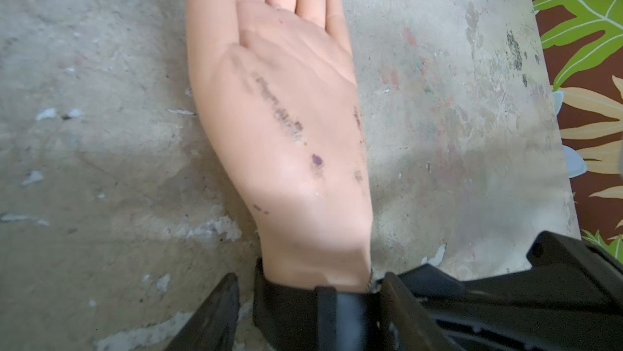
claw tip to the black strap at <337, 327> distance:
0.6 inches.
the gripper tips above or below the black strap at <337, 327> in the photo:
Above.
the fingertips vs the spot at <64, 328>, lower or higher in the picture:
Higher.
